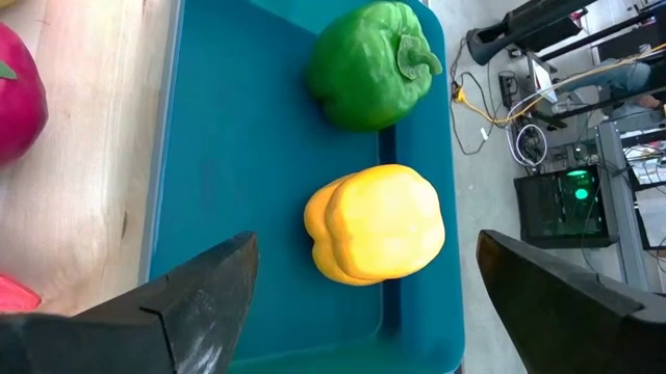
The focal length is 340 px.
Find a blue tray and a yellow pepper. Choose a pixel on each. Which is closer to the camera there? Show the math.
Blue tray: pixel (255, 151), depth ≈ 22.0 cm
Yellow pepper: pixel (373, 214), depth ≈ 18.8 cm
Depths: 18.8 < 22.0
Closer to the camera: yellow pepper
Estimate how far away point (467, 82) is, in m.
2.186
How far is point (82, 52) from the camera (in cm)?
16.8
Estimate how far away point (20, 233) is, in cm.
14.4
